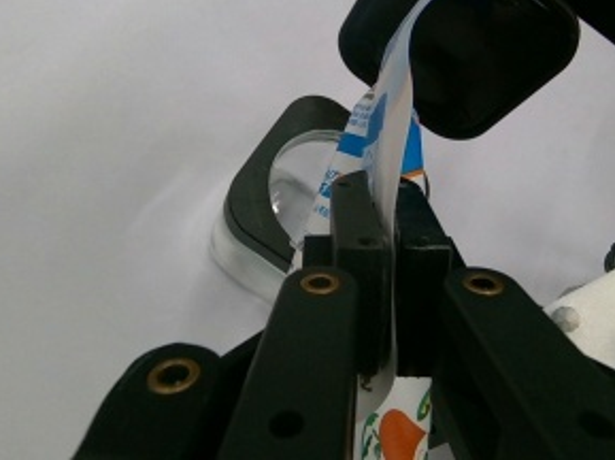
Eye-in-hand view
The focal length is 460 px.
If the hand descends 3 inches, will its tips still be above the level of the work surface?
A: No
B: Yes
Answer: B
